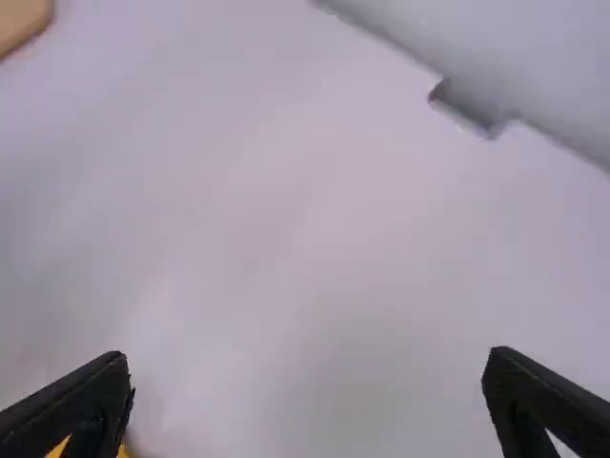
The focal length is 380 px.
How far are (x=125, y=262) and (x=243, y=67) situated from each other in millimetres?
192

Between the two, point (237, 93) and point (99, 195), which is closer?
point (99, 195)

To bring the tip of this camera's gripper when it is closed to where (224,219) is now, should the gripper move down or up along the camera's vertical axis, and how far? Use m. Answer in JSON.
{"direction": "up", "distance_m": 0.045}

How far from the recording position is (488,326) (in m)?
0.24

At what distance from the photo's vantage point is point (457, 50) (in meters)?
0.32

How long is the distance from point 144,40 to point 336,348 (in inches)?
12.56

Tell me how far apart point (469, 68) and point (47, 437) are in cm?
36.7

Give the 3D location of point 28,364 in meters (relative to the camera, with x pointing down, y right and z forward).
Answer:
(0.087, -0.186, 0.247)

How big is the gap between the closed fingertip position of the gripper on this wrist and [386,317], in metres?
0.16

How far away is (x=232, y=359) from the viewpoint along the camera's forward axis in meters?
0.24

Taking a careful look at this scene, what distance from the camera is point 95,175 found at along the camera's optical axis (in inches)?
11.59

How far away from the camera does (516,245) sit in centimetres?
26.2

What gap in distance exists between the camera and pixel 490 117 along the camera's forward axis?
302 mm

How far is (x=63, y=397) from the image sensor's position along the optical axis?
0.07 meters

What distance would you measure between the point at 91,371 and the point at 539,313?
26.2cm

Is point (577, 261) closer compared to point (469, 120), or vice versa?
point (577, 261)

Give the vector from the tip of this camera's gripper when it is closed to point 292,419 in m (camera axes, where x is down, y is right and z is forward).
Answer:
(0.080, -0.009, 0.135)

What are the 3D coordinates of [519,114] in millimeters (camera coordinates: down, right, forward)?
(-98, 176, 305)

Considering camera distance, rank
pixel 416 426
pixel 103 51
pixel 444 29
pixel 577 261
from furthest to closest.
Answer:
pixel 103 51
pixel 444 29
pixel 577 261
pixel 416 426

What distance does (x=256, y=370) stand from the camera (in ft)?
0.79

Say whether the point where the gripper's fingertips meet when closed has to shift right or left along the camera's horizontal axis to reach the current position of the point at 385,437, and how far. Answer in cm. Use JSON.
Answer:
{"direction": "right", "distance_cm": 4.7}

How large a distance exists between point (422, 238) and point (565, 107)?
0.529 feet

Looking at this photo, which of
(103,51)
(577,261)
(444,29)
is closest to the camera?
(577,261)

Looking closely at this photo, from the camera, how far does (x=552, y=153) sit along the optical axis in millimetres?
286

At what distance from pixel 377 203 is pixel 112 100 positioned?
0.24 meters

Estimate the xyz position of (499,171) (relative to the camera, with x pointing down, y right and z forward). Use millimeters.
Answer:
(-47, 147, 283)
